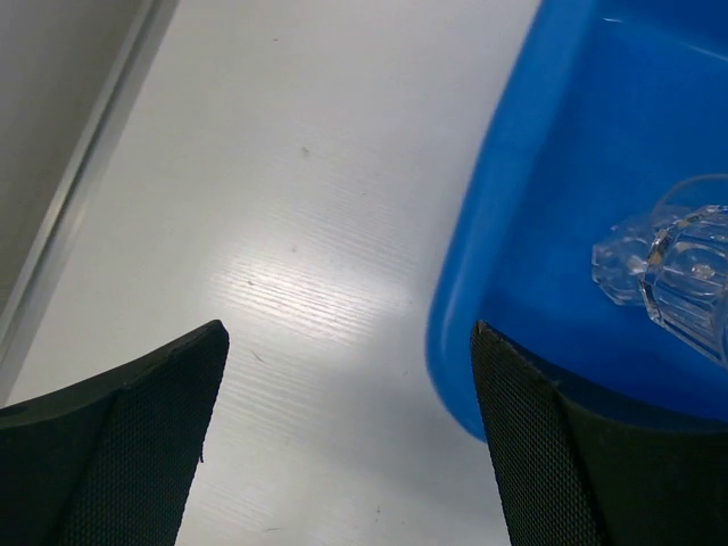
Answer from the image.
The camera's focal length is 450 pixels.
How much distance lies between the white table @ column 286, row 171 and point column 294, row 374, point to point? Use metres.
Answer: 0.162 m
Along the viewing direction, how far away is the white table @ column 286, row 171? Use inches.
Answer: 14.2 in
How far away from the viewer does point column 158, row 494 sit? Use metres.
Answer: 0.101 m
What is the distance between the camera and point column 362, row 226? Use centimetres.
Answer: 35.4 cm
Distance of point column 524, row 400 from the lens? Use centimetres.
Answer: 9.8 cm
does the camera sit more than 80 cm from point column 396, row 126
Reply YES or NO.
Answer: NO
